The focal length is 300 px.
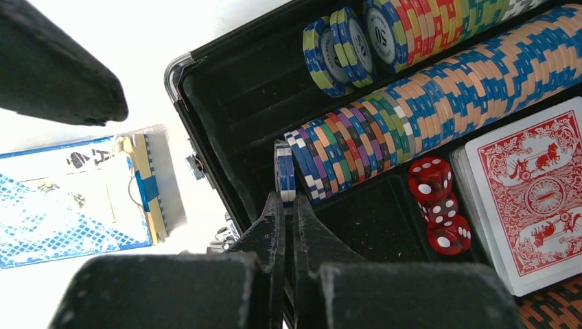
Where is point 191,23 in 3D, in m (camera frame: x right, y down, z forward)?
(-0.060, -0.083, 0.173)

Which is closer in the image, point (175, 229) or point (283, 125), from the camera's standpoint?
point (283, 125)

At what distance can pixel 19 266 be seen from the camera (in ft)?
0.617

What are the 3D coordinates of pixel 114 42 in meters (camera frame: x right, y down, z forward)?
(-0.106, -0.073, 0.173)

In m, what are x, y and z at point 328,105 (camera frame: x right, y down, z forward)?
(0.019, -0.032, 0.163)

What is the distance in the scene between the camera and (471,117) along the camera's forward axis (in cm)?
13.8

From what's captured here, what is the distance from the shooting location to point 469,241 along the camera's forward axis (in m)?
0.165

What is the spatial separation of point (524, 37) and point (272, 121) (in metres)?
0.128

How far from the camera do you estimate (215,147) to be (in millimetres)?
142

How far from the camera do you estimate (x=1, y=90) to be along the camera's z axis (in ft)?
0.161

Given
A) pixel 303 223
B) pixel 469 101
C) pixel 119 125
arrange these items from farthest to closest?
pixel 119 125 > pixel 469 101 > pixel 303 223

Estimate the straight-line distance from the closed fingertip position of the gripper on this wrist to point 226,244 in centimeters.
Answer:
6.5

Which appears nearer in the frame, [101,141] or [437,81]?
[437,81]

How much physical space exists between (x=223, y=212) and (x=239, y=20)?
4.61 inches

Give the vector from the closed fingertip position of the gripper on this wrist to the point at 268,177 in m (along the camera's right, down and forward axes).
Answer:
(-0.013, -0.010, 0.014)

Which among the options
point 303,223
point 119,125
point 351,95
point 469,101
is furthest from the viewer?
point 119,125

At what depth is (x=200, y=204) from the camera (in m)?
0.186

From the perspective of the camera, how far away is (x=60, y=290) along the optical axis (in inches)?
7.51

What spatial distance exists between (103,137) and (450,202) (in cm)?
20.5

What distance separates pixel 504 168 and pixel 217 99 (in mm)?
158

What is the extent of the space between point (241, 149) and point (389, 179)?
85 mm

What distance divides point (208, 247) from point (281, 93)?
10.6 centimetres

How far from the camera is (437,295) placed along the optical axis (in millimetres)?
31

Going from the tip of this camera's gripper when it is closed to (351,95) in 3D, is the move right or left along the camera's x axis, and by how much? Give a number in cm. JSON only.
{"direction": "right", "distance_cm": 3.2}

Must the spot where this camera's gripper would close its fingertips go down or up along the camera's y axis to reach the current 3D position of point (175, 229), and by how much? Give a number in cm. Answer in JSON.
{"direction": "down", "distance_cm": 2.5}

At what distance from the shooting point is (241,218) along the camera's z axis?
15.2 cm

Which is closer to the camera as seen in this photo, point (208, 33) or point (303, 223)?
point (303, 223)
